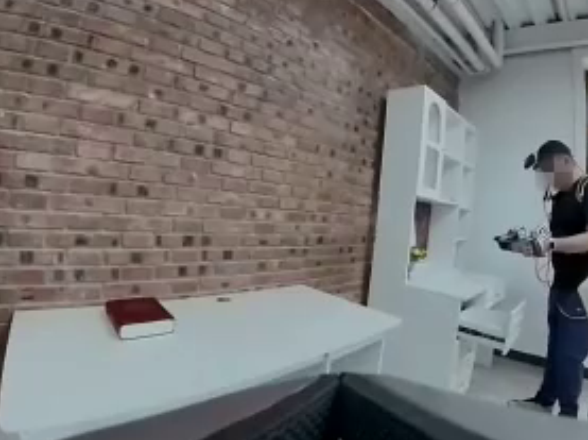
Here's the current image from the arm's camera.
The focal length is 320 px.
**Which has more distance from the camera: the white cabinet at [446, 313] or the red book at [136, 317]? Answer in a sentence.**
Looking at the red book at [136, 317] and the white cabinet at [446, 313], the one further back is the white cabinet.

